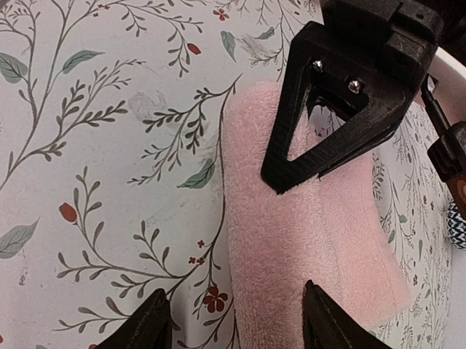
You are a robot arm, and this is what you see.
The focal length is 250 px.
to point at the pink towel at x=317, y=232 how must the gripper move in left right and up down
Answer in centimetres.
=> right by 3.8, then up by 1.6
